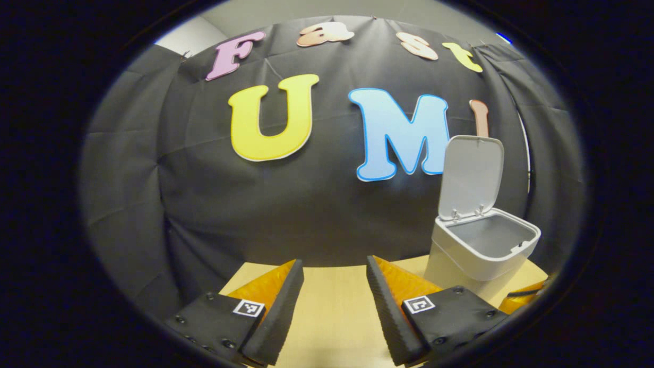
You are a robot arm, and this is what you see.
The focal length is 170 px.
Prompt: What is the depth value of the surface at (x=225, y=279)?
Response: 60.6 cm

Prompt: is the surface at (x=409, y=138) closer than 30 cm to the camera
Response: no

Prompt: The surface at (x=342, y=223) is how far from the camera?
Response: 53.0 cm

